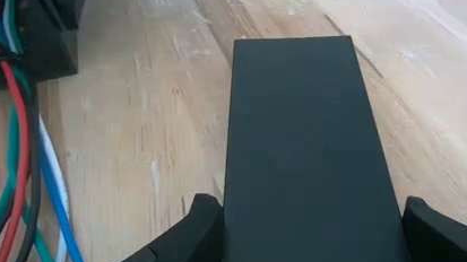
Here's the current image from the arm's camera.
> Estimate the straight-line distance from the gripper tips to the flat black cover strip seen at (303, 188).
1.5 centimetres
